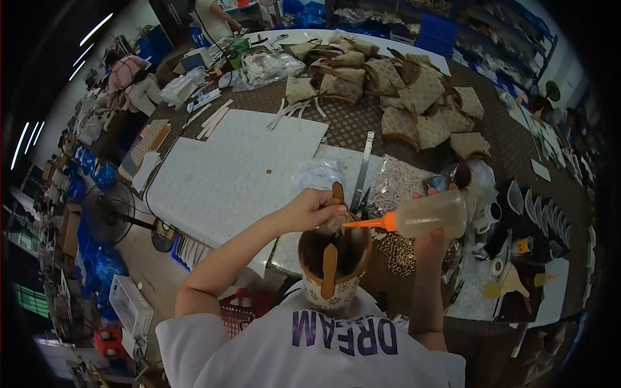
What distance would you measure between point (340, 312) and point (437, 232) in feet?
0.683

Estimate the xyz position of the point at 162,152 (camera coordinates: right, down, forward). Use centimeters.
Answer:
(-90.2, -30.0, 99.0)

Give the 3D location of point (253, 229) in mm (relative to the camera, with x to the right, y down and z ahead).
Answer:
(-91, 50, 332)

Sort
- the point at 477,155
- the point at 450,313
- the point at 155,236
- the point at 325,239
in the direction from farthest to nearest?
the point at 155,236 > the point at 477,155 > the point at 450,313 > the point at 325,239

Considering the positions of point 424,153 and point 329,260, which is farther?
point 424,153

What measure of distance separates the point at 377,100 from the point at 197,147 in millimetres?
979

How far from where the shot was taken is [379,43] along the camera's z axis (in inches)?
44.91

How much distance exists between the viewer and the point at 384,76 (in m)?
0.774

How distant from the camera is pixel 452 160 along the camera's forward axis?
2.442 ft

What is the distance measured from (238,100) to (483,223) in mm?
1398

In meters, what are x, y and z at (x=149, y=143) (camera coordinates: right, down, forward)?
(-1.109, -0.407, 1.052)

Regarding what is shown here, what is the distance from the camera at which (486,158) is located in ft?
2.194

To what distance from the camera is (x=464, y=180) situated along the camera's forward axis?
621 millimetres

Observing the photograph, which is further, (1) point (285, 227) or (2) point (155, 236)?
(2) point (155, 236)

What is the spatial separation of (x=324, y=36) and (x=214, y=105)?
101.5 centimetres

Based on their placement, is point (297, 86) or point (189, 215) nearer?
point (189, 215)

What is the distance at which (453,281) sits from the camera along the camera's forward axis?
56.9 centimetres

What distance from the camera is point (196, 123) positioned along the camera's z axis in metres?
1.016

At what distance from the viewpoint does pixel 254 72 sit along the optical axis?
105.5 centimetres

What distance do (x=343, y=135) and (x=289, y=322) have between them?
780mm

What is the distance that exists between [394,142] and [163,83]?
2825 mm

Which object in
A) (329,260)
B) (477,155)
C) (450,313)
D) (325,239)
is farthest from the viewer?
(477,155)

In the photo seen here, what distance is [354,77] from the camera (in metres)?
0.791
